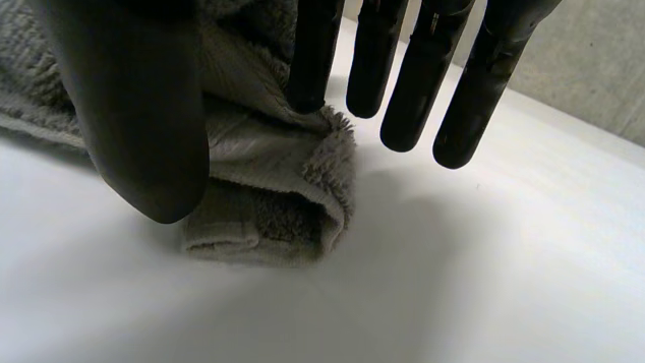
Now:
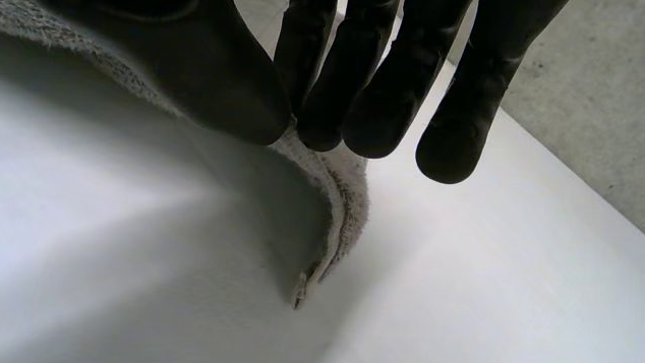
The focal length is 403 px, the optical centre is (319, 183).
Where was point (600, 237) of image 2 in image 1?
out of view
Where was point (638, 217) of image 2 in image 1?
out of view
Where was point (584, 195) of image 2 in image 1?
out of view
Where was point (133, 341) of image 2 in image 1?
out of view
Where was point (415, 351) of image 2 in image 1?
out of view
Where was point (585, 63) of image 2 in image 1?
out of view
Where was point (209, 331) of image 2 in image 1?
out of view
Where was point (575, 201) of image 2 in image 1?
out of view
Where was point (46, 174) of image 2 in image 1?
out of view
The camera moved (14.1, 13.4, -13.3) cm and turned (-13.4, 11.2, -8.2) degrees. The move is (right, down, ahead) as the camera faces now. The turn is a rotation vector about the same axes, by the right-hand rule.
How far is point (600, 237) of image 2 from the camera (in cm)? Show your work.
In image 1: out of view, so can't triangulate
Estimated depth ≈ 42.3 cm
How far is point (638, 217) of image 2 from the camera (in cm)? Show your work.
In image 1: out of view, so can't triangulate
Estimated depth ≈ 54.2 cm
